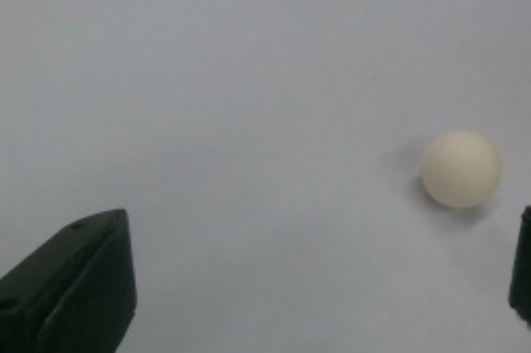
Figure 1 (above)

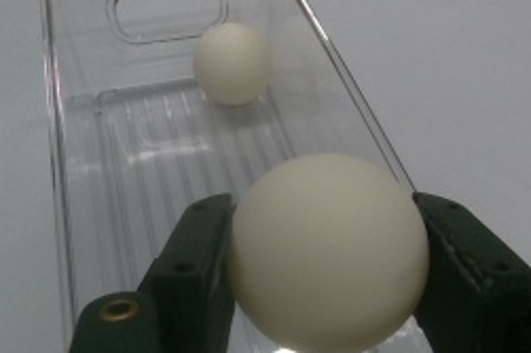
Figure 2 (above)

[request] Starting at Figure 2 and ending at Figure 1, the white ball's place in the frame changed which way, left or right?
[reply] right
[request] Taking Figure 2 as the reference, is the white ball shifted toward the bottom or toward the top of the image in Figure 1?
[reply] toward the bottom
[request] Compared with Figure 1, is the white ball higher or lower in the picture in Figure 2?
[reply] higher
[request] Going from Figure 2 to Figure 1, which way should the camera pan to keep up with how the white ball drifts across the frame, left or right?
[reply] right
